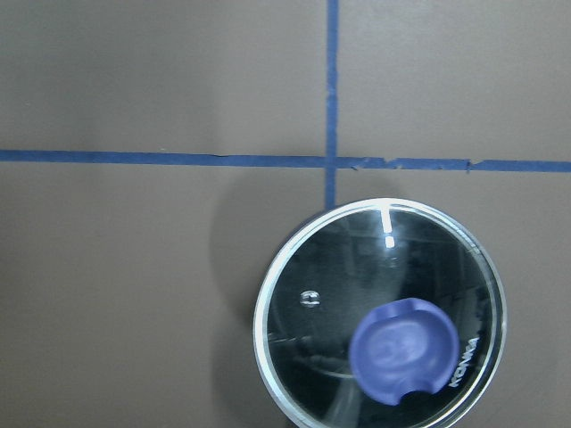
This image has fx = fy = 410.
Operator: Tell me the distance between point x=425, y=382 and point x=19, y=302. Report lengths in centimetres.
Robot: about 33.3 centimetres
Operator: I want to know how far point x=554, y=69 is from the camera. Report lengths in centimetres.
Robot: about 37.7 centimetres
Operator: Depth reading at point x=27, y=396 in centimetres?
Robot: about 36.1 centimetres
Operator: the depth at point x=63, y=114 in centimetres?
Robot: about 35.2 centimetres
